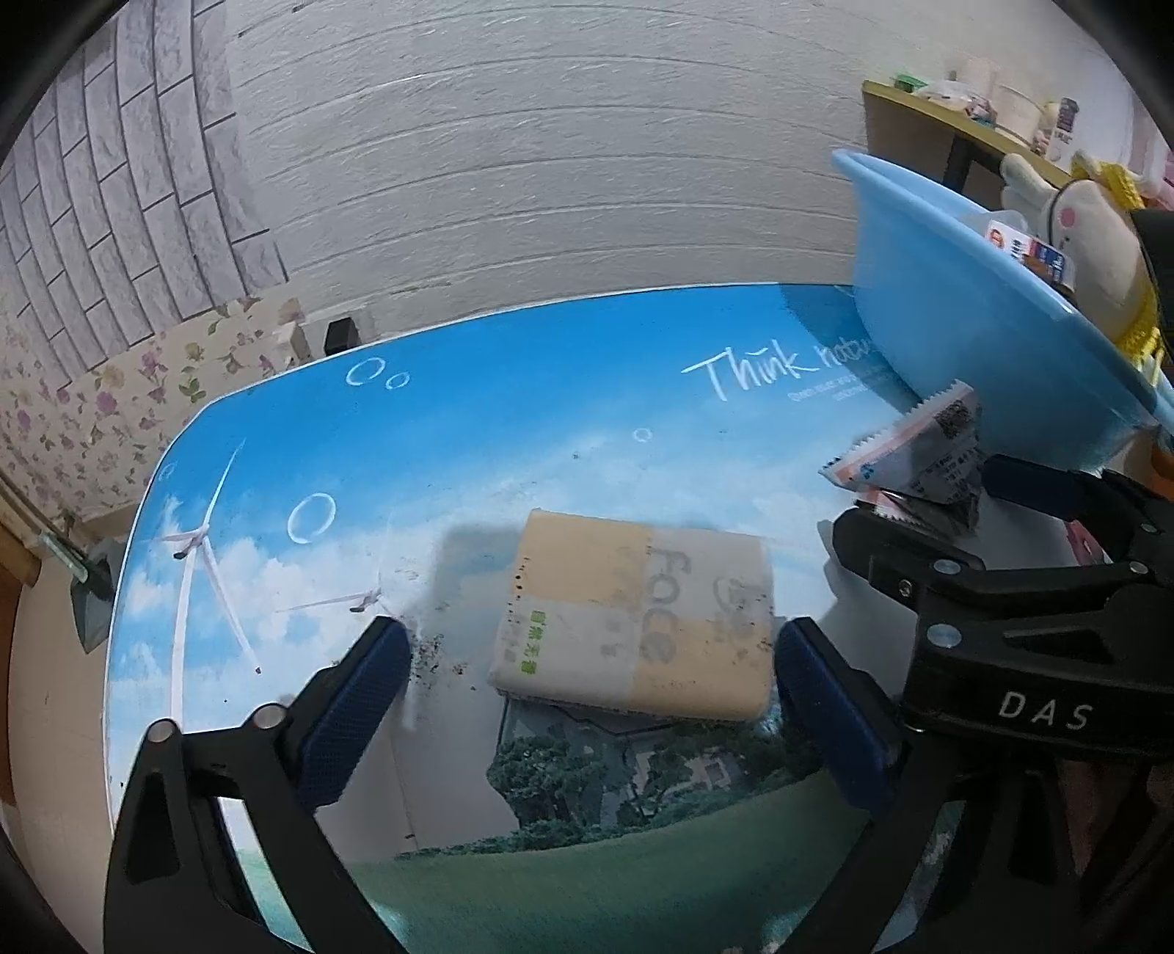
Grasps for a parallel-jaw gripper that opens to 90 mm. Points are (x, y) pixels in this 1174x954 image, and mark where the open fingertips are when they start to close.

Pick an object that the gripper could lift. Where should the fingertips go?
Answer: [[581, 788], [676, 511]]

